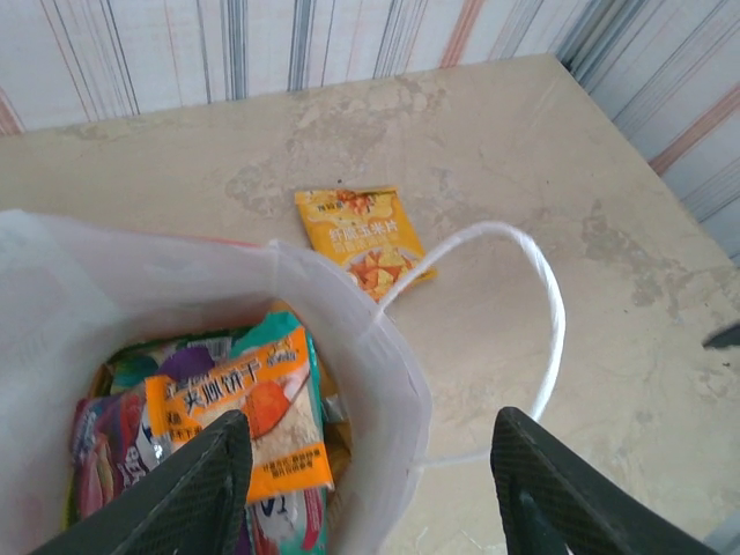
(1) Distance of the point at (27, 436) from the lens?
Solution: ~281 millimetres
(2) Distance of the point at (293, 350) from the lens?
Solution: ~230 millimetres
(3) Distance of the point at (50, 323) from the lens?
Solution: ~276 millimetres
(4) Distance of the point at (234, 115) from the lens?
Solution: ~591 millimetres
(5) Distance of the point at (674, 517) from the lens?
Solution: ~467 millimetres
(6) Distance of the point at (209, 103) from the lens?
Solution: ~592 millimetres
